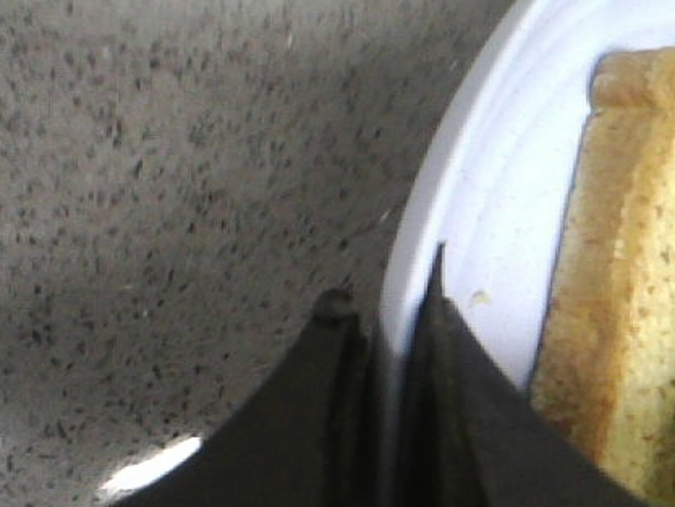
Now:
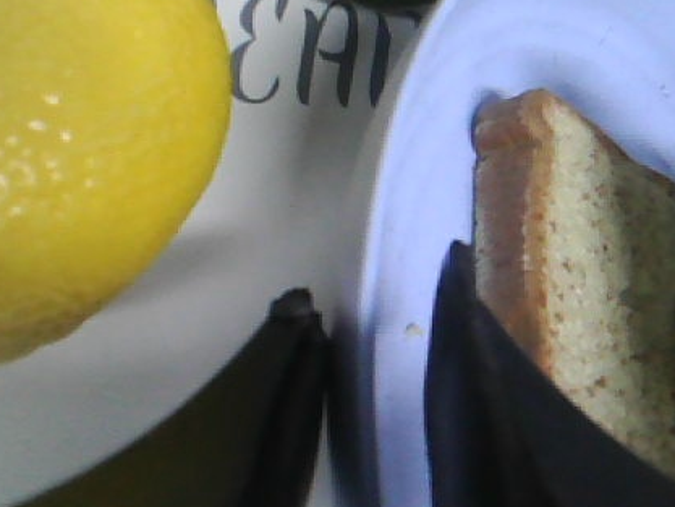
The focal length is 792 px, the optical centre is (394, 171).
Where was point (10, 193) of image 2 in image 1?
out of view
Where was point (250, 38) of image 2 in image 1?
out of view
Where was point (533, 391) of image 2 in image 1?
on the gripper
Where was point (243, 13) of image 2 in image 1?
out of view
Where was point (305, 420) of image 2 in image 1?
on the gripper
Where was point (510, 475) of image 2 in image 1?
on the gripper
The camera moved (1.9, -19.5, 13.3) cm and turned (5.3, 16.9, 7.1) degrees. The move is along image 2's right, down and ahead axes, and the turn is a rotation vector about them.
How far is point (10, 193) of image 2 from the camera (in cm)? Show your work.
Match in image 1: out of view, so can't triangulate
Depth by eye ≈ 11.0 cm
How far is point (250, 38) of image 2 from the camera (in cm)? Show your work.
Match in image 1: out of view, so can't triangulate
Depth by eye ≈ 19.1 cm
